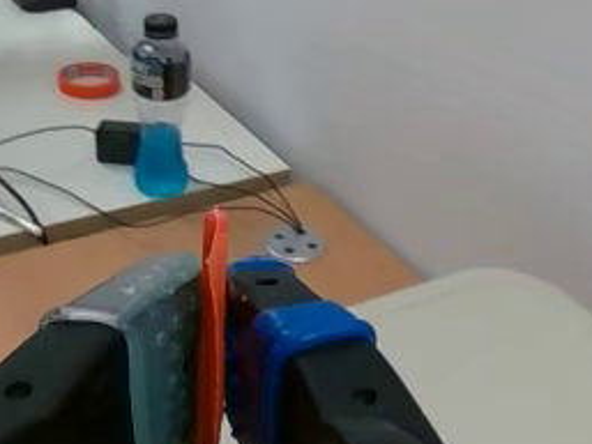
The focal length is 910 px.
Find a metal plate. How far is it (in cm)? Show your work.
Position in the image: (309, 242)
Edge pixels: (266, 246), (325, 246)
Apparent size = 325 - 266 = 59 px
True size: about 7.2 cm
Depth = focal length * true size / apparent size = 910 * 7.2 / 59 = 111.1 cm
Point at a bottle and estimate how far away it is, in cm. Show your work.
Position in the image: (162, 58)
Edge pixels: (161, 14), (161, 196)
Apparent size = 196 - 14 = 182 px
True size: about 22.5 cm
Depth = focal length * true size / apparent size = 910 * 22.5 / 182 = 112.5 cm
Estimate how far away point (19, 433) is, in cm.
8.2
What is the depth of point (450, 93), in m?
0.918
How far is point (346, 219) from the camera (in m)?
1.130
